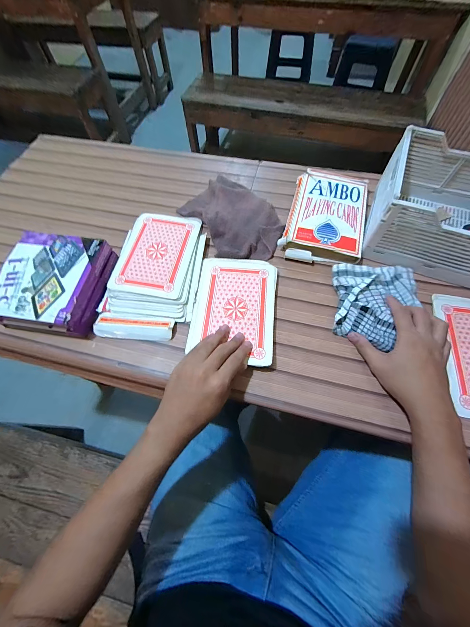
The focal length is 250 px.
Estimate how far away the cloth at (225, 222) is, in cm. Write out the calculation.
Edges: (208, 184), (273, 256)
True size ≈ 19.3 cm
Apparent size = √((273 − 208)² + (256 − 184)²) = 97 px
Distance = focal length × true size ÷ apparent size = 250 × 19.3 ÷ 97 = 49.7 cm
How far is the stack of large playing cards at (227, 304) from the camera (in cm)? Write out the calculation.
Edges: (248, 260), (249, 366)
True size ≈ 17.5 cm
Apparent size = √((249 − 248)² + (366 − 260)²) = 106 px
Distance = focal length × true size ÷ apparent size = 250 × 17.5 ÷ 106 = 41.3 cm
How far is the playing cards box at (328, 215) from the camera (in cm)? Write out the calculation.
Edges: (307, 169), (307, 262)
True size ≈ 18.0 cm
Apparent size = 262 − 169 = 93 px
Distance = focal length × true size ÷ apparent size = 250 × 18.0 ÷ 93 = 48.4 cm
